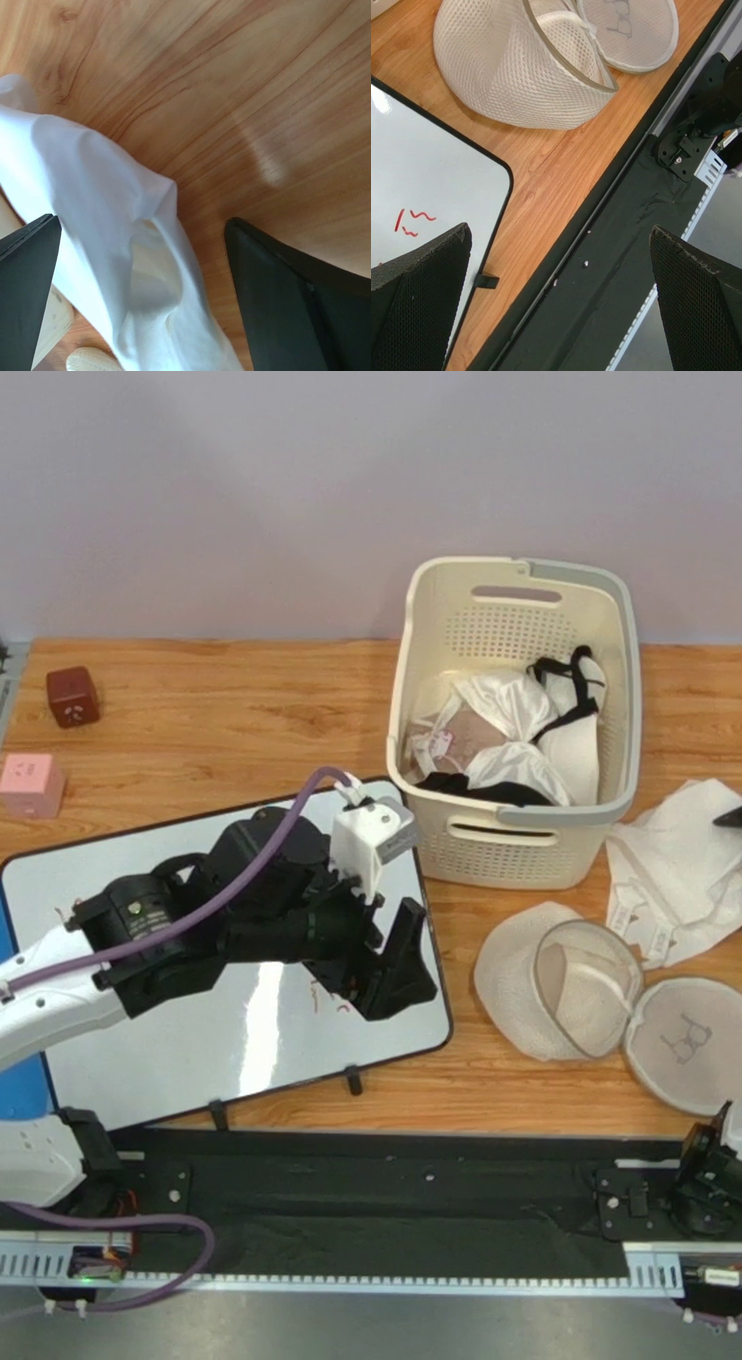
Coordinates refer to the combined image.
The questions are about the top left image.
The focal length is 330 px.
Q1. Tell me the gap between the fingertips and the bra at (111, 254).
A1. Something like 0.9 inches.

